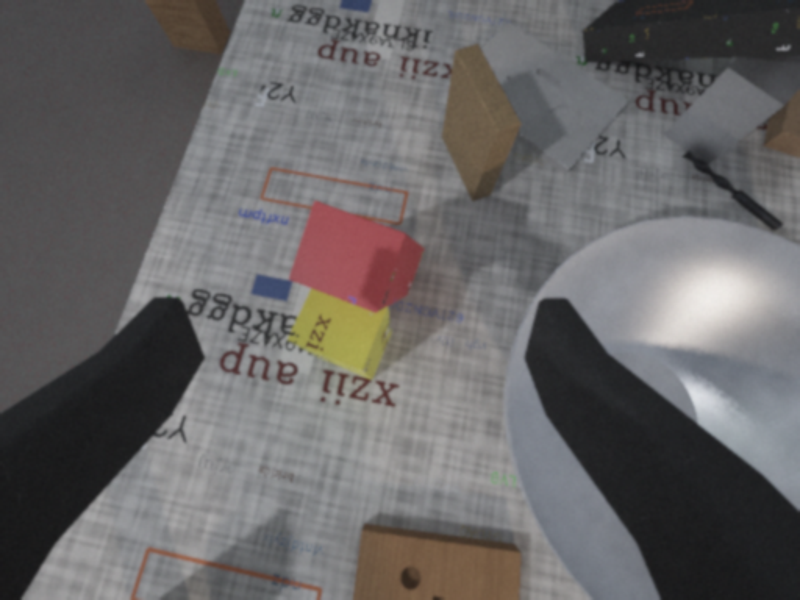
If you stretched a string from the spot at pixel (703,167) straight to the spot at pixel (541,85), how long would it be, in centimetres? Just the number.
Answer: 16
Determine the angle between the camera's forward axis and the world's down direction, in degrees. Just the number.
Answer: 15
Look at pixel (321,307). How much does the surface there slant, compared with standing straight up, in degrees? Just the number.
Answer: 90
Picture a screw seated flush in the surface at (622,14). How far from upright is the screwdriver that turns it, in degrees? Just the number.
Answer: 36
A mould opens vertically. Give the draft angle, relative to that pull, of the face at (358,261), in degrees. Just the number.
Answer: 69
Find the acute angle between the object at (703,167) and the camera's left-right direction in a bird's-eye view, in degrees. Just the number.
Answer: 48
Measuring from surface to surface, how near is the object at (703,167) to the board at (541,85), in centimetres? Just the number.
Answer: 7
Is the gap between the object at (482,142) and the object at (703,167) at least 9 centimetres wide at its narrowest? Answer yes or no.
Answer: Yes
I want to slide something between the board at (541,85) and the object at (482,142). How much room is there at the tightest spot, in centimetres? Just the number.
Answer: 3
